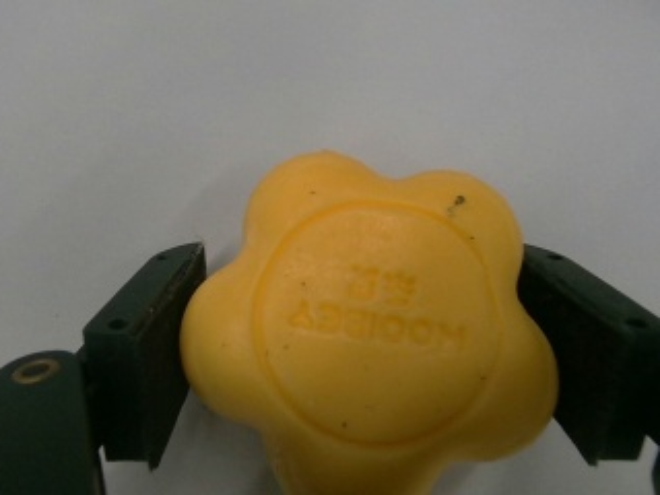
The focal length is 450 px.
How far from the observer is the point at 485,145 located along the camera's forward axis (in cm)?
11.7

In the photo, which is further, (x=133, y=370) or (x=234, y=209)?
(x=234, y=209)

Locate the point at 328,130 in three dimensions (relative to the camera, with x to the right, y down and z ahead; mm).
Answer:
(0, -30, 116)

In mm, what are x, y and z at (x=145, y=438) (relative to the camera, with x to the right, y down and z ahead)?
(-27, 28, 65)

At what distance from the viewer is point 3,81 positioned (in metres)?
0.12

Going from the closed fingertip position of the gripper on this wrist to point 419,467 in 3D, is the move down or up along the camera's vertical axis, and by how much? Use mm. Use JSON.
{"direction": "down", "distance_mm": 23}

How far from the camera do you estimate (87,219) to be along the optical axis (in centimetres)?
10.7

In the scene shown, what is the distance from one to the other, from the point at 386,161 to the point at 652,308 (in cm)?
7.2

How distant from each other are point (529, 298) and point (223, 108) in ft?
0.28

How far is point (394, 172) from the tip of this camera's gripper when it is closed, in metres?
0.03

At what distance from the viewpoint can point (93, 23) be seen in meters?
0.12

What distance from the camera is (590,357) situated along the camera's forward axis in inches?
2.77

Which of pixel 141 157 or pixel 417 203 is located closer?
pixel 417 203

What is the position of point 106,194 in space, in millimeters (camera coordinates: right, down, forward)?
(-56, -13, 109)

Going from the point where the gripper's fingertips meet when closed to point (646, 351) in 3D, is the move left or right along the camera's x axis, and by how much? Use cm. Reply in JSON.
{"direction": "right", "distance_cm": 4.0}

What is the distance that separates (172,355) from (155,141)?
0.209 feet

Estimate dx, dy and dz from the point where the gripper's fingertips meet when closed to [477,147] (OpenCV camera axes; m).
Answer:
(0.033, -0.032, 0.004)

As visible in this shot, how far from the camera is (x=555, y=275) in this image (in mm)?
79

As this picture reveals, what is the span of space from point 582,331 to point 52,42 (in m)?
0.14

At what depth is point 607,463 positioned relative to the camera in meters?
0.09

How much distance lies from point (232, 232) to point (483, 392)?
6.8cm

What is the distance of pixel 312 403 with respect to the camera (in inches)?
2.36

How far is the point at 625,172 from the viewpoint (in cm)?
11.7
